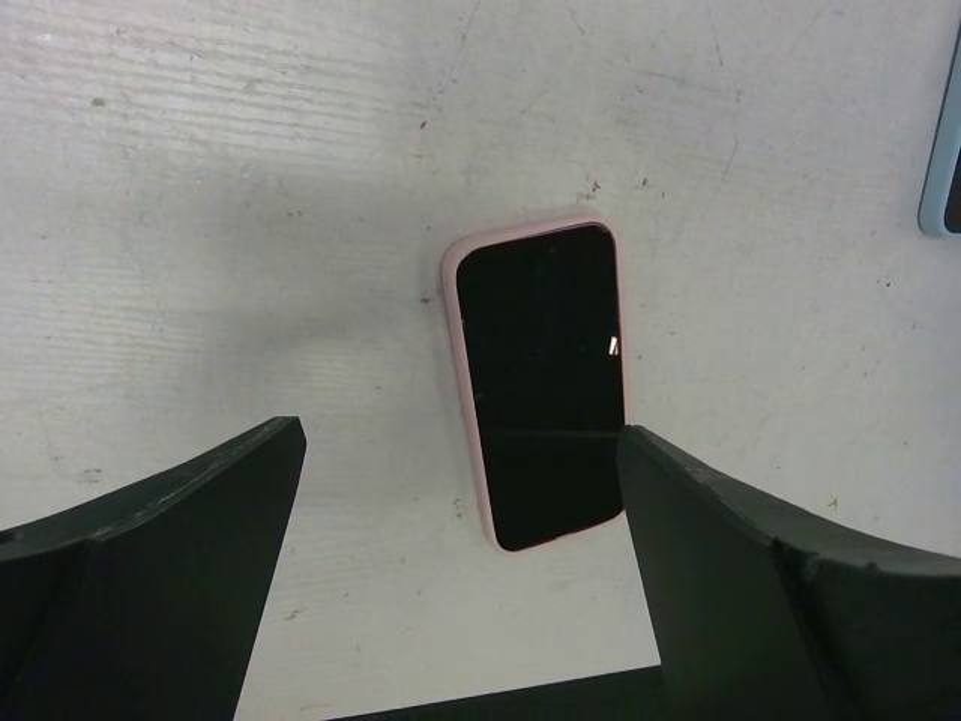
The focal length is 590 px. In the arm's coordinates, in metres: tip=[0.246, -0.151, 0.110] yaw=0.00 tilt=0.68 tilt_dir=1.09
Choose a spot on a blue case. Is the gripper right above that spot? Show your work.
Blue case: at (936, 221)
Where the gripper would land: (384, 342)
Offset right in the image ≈ 0.290 m
Offset up in the image ≈ 0.045 m
Image right, in the arm's axes = (cos(yaw), sin(yaw)) = (cos(0.00), sin(0.00)) = (1.000, 0.000)
Image up, in the arm's axes = (-sin(yaw), cos(yaw)) = (0.000, 1.000)
Move = offset right × image right + offset up × image up = 0.290 × (1.000, 0.000) + 0.045 × (0.000, 1.000) = (0.290, 0.045) m
Target = tip + move = (0.246, -0.151) + (0.290, 0.045) = (0.536, -0.106) m
Distance to move = √(0.290² + 0.045²) = 0.293 m
Lined up (within 0.02 m)? 0.293 ≥ 0.02, so no
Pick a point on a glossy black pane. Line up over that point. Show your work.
Glossy black pane: at (538, 296)
Where the gripper would land: (384, 342)
Offset right in the image ≈ 0.062 m
Offset up in the image ≈ 0.018 m
Image right, in the arm's axes = (cos(yaw), sin(yaw)) = (cos(0.00), sin(0.00)) = (1.000, 0.000)
Image up, in the arm's axes = (-sin(yaw), cos(yaw)) = (0.000, 1.000)
Move = offset right × image right + offset up × image up = 0.062 × (1.000, 0.000) + 0.018 × (0.000, 1.000) = (0.062, 0.018) m
Target = tip + move = (0.246, -0.151) + (0.062, 0.018) = (0.308, -0.133) m
Distance to move = √(0.062² + 0.018²) = 0.065 m
Lined up before moving (within 0.02 m)? 0.065 ≥ 0.02, so no
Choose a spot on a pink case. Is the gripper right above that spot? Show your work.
Pink case: at (466, 247)
Where the gripper would land: (384, 342)
Offset right in the image ≈ 0.032 m
Offset up in the image ≈ 0.038 m
Image right, in the arm's axes = (cos(yaw), sin(yaw)) = (cos(0.00), sin(0.00)) = (1.000, 0.000)
Image up, in the arm's axes = (-sin(yaw), cos(yaw)) = (0.000, 1.000)
Move = offset right × image right + offset up × image up = 0.032 × (1.000, 0.000) + 0.038 × (0.000, 1.000) = (0.032, 0.038) m
Target = tip + move = (0.246, -0.151) + (0.032, 0.038) = (0.278, -0.113) m
Distance to move = √(0.032² + 0.038²) = 0.050 m
Lined up (within 0.02 m)? 0.050 ≥ 0.02, so no
